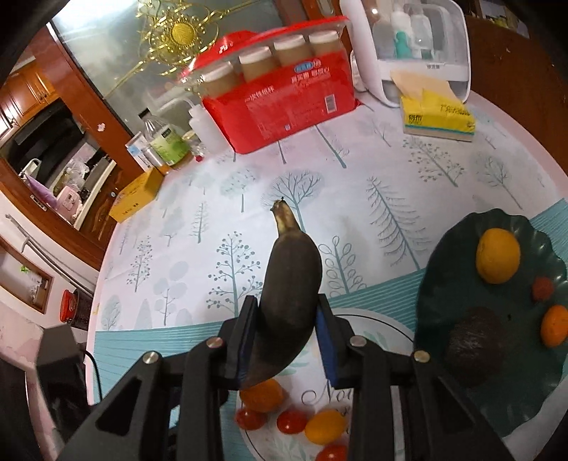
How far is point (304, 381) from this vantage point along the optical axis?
0.581ft

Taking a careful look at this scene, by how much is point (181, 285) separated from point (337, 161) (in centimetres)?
30.4

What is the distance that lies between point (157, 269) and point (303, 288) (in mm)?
328

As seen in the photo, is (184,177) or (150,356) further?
(184,177)

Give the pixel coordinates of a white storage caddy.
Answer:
(419, 50)

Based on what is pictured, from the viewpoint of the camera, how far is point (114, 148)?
48.6cm

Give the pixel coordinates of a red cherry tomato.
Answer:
[542,288]

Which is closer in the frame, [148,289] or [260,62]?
[260,62]

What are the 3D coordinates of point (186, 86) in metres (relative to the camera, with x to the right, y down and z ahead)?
(-0.169, -0.270, 0.270)

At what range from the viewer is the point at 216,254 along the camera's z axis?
299 mm

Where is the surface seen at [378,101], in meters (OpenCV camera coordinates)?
(0.211, -0.322, 0.379)

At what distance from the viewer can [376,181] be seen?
0.882 ft

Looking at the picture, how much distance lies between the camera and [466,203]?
0.203 metres

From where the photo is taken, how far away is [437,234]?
0.202 meters

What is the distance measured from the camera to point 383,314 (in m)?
0.186

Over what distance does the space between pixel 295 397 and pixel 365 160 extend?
1.058 ft

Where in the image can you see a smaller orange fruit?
[555, 325]

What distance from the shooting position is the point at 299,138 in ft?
1.255

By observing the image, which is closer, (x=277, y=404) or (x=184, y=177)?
(x=277, y=404)

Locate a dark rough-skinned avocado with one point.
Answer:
[474,349]

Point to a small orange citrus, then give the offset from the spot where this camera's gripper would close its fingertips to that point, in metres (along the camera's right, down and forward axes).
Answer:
[263,394], offset (-0.020, 0.092, 0.023)

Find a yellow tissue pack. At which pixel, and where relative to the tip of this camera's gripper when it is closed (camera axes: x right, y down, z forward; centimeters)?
[438,117], offset (24.7, -24.1, 10.9)

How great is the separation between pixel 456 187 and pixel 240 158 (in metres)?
0.392
